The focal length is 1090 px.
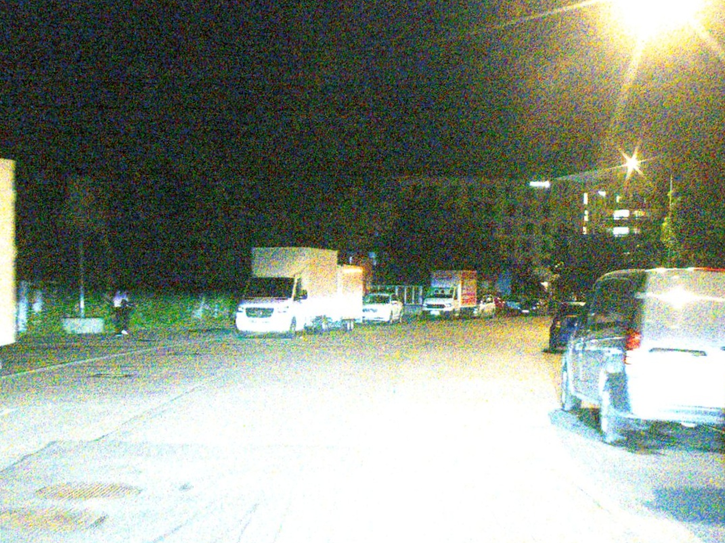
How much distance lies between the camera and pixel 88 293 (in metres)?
38.7

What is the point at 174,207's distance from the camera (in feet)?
151

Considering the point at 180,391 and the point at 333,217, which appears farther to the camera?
the point at 333,217

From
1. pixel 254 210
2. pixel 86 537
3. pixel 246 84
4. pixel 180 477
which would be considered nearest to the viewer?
pixel 86 537

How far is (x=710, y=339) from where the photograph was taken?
11443 mm

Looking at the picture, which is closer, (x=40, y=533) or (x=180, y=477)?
(x=40, y=533)

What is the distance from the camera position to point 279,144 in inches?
1936

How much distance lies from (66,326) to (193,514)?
101ft

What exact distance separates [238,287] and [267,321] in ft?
21.5

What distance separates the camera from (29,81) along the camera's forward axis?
120ft

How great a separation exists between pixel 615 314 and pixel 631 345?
1234mm

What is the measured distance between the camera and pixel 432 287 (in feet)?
240

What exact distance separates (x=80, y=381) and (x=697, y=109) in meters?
24.6

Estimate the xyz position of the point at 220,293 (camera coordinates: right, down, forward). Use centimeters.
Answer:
(-623, 90, 4781)

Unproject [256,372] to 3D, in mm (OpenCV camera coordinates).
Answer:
(-2210, 2020, 22751)

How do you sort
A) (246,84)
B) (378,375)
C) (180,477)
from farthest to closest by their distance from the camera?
(246,84), (378,375), (180,477)

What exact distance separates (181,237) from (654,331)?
36.5 meters

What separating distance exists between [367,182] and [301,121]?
1385 centimetres

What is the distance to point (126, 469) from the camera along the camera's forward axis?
9.73 metres

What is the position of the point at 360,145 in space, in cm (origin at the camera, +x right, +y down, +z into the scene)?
(-11, -614, 5576)

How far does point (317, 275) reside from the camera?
41.0 meters

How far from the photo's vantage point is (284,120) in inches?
1698

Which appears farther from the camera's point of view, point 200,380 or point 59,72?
point 59,72
